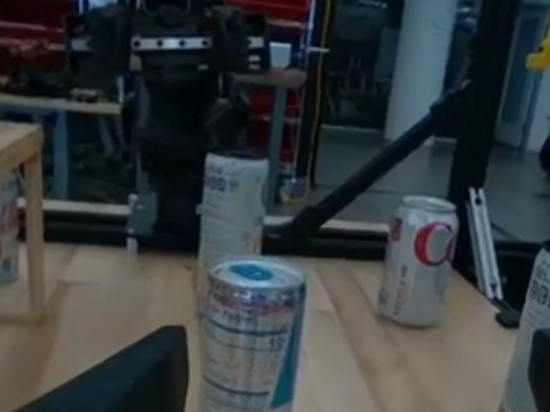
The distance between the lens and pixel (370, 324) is 60 cm.
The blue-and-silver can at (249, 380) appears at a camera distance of 31 cm.
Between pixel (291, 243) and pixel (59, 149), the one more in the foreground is pixel (291, 243).
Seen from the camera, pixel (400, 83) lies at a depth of 480 cm.
